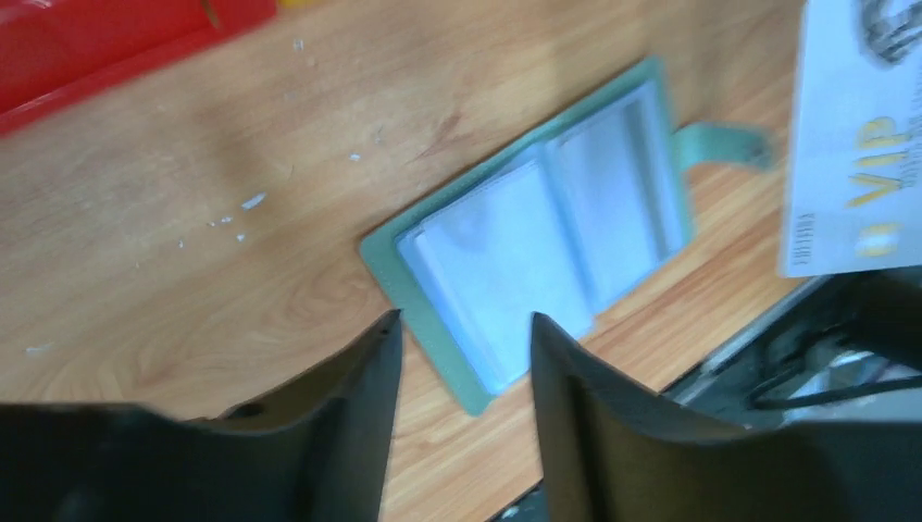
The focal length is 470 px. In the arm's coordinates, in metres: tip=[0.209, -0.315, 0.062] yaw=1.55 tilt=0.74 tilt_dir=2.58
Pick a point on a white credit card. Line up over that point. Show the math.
White credit card: at (852, 209)
Going straight down, the gripper lands at: (416, 279)
Offset right in the image ≈ 0.109 m
Offset up in the image ≈ 0.036 m
Image right, in the arm's axes = (cos(yaw), sin(yaw)) = (cos(1.55), sin(1.55)) = (0.021, 1.000)
Image up, in the arm's axes = (-sin(yaw), cos(yaw)) = (-1.000, 0.021)
Move = offset right * image right + offset up * image up = 0.109 * (0.021, 1.000) + 0.036 * (-1.000, 0.021) = (-0.034, 0.110) m
Goal = tip + move = (0.209, -0.315) + (-0.034, 0.110) = (0.175, -0.205) m
Length of the move = sqrt((-0.034)^2 + 0.110^2) = 0.115 m
Lined up to begin with (within 0.02 m)? 0.115 >= 0.02, so no
